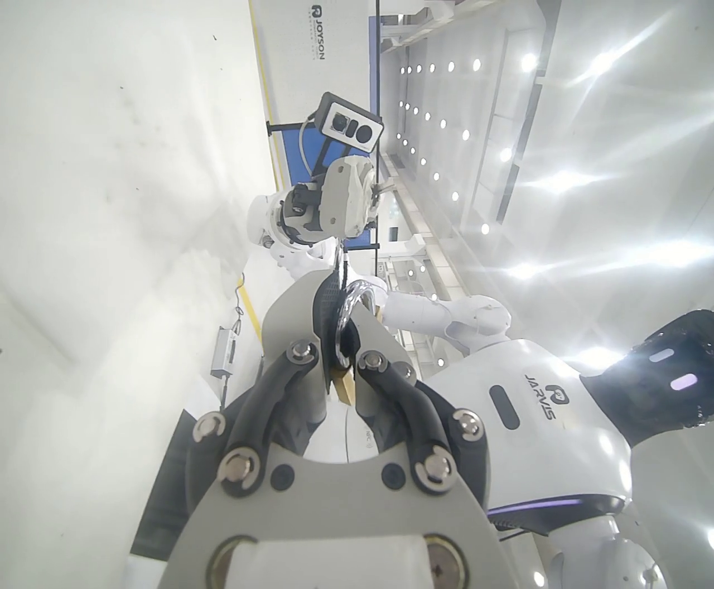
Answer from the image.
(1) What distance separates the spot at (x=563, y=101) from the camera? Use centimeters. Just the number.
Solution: 281.3
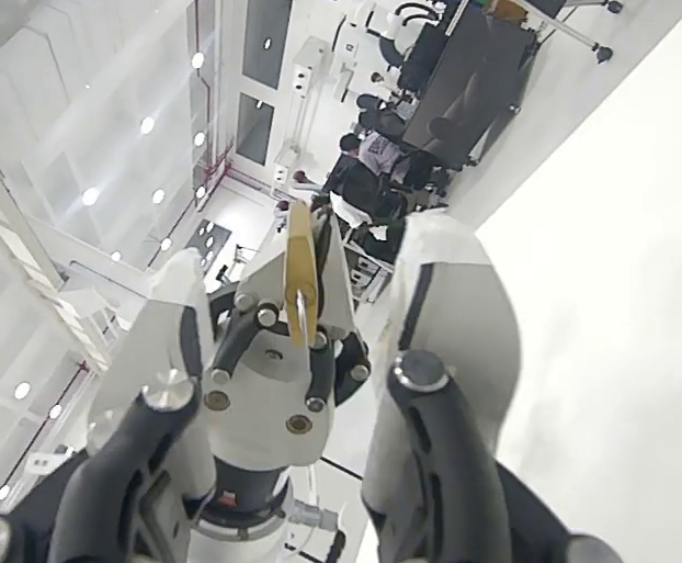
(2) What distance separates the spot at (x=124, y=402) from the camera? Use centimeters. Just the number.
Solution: 9.9
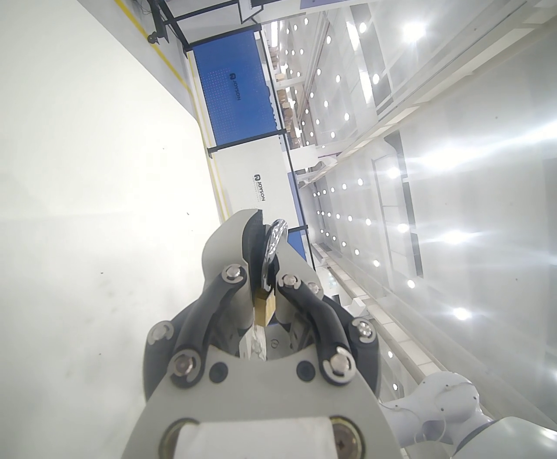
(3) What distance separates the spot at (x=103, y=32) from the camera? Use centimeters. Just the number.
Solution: 25.8
